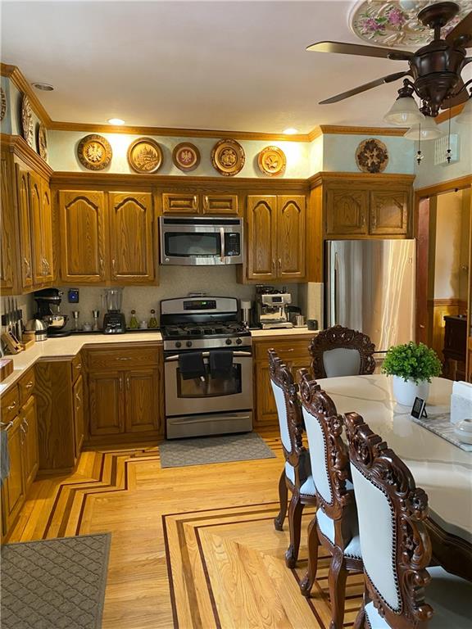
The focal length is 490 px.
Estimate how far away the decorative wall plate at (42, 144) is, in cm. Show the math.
Edges: (41, 123), (43, 159)
Real size ~ 30.2 cm
Apparent size = sqrt((43 - 41)**2 + (159 - 123)**2) = 36 px
Distance = focal length * real size / apparent size = 490 * 30.2 / 36 = 411.1 cm
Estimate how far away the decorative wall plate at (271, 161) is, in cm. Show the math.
Edges: (271, 145), (271, 177)
Real size ~ 30.8 cm
Apparent size = 177 - 145 = 32 px
Distance = focal length * real size / apparent size = 490 * 30.8 / 32 = 471.6 cm
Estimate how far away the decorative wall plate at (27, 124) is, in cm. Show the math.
Edges: (25, 94), (29, 146)
Real size ~ 38.2 cm
Apparent size = sqrt((29 - 25)**2 + (146 - 94)**2) = 52 px
Distance = focal length * real size / apparent size = 490 * 38.2 / 52 = 360.0 cm
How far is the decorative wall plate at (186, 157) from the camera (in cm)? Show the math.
Edges: (186, 142), (186, 172)
Real size ~ 28.7 cm
Apparent size = 172 - 142 = 30 px
Distance = focal length * real size / apparent size = 490 * 28.7 / 30 = 468.8 cm
